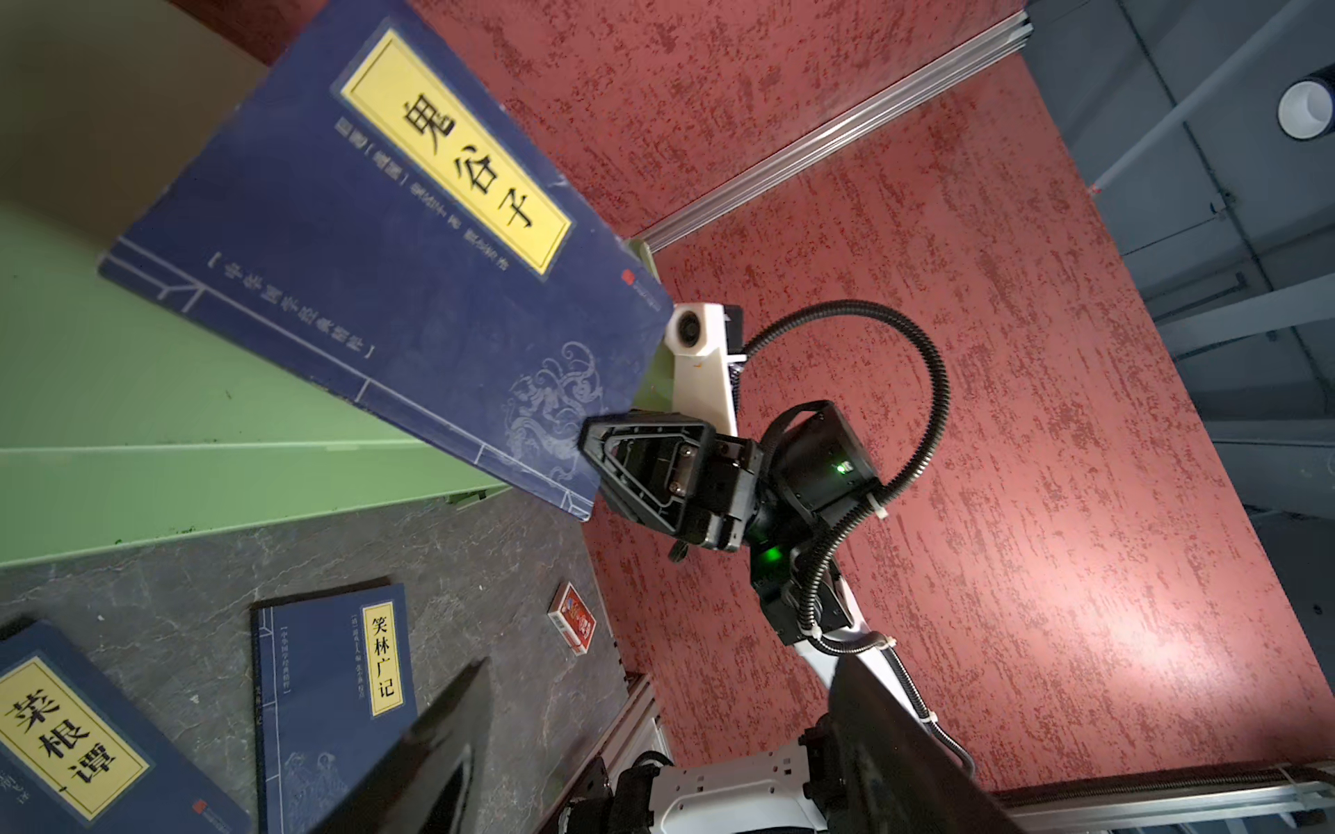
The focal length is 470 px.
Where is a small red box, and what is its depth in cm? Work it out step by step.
Pixel: (567, 612)
Edges: (556, 595), (589, 644)
Apparent size = sqrt((589 - 556)^2 + (644 - 595)^2) = 59 px
Physical size ≈ 9.4 cm
Depth = focal length * physical size / apparent size = 470 * 9.4 / 59 = 74.9 cm
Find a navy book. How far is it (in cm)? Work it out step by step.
Pixel: (373, 235)
Edges: (341, 396), (493, 100)
Apparent size = sqrt((493 - 341)^2 + (396 - 100)^2) = 333 px
Physical size ≈ 12.8 cm
Depth = focal length * physical size / apparent size = 470 * 12.8 / 333 = 18.1 cm
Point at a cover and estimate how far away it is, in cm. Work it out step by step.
Pixel: (336, 705)
Edges: (257, 714), (415, 705)
Apparent size = sqrt((415 - 257)^2 + (714 - 705)^2) = 158 px
Physical size ≈ 13.4 cm
Depth = focal length * physical size / apparent size = 470 * 13.4 / 158 = 39.9 cm
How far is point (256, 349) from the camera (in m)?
0.15
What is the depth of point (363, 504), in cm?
37.8
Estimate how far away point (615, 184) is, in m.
0.72
